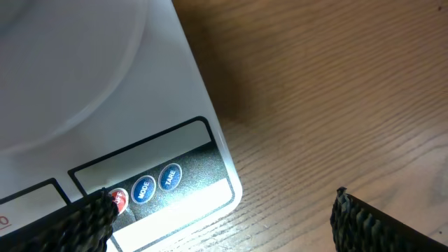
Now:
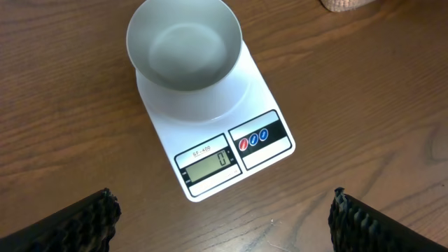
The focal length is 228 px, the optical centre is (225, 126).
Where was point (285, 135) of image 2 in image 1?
[223, 176]
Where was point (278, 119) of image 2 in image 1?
[209, 140]
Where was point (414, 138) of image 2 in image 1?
[426, 166]
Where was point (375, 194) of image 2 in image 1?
out of view
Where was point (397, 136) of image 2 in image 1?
[406, 163]
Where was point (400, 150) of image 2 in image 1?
[405, 185]
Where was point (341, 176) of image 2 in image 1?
[313, 233]
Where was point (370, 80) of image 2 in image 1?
[393, 59]
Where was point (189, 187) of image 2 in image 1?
out of view
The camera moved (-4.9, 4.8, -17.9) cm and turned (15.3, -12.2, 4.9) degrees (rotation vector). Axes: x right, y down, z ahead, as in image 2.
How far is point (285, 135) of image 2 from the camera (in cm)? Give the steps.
Same point in image 1: (223, 176)
Lens distortion: small
Corrected for the turn = (223, 176) rotated by (-15.3, 12.2, -4.9) degrees = (283, 246)
Parallax in y = 246 - 135 = 111 px
Pixels from centre = 246 - 126 = 120 px
Depth = (focal length * move down - pixels from centre * move ahead) / parallax = (228 * 4.8 - 120 * (-17.9)) / 111 = (1094.4 - (-2148)) / 111 = 3242.4 / 111 = 29.2 cm
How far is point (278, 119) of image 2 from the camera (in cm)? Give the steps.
Same point in image 1: (209, 140)
Lens distortion: small
Corrected for the turn = (209, 140) rotated by (-15.3, 12.2, -4.9) degrees = (263, 204)
Parallax in y = 204 - 119 = 85 px
Pixels from centre = 204 - 126 = 78 px
Depth = (focal length * move down - pixels from centre * move ahead) / parallax = (228 * 4.8 - 78 * (-17.9)) / 85 = (1094.4 - (-1396.2)) / 85 = 2490.6 / 85 = 29.3 cm
